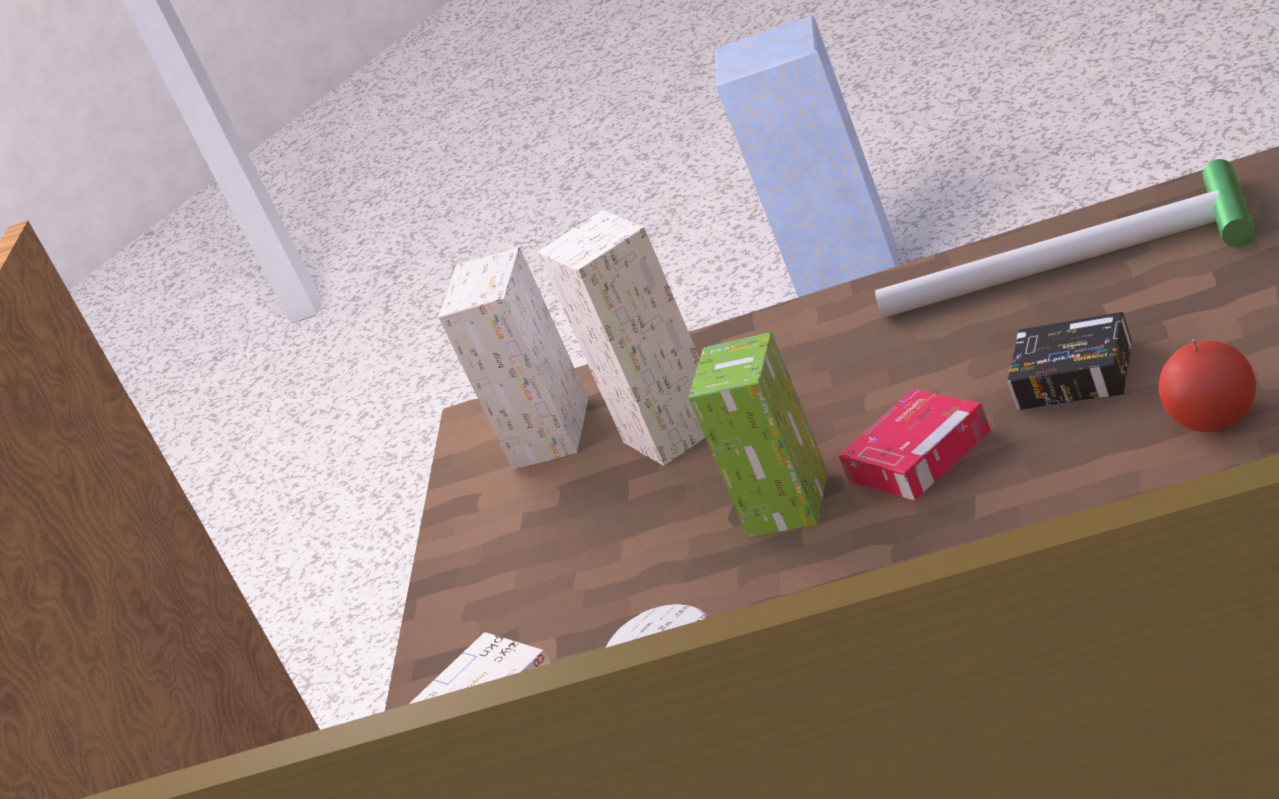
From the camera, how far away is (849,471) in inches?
70.95

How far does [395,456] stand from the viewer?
413.0cm

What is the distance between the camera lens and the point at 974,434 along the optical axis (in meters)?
1.79

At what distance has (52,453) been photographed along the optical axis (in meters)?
2.00

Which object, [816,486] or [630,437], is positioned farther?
[630,437]

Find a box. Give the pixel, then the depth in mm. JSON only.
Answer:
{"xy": [914, 443], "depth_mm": 1773}

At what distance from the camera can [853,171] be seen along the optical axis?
152.20 inches

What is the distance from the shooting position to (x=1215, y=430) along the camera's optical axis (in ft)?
5.50

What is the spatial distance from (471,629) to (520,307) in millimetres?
292

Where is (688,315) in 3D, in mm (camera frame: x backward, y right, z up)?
(-4169, 89, 152)

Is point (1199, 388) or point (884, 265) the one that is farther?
point (884, 265)

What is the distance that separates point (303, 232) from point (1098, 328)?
355.1 cm

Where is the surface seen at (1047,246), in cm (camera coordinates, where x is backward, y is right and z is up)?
(-195.6, 34.6, 13.0)

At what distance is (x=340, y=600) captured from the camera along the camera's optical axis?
378.8 centimetres

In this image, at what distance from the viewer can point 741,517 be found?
70.44 inches

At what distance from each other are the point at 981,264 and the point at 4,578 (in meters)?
0.85

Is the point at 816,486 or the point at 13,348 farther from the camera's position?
the point at 13,348

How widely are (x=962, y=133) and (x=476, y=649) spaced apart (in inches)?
118.46
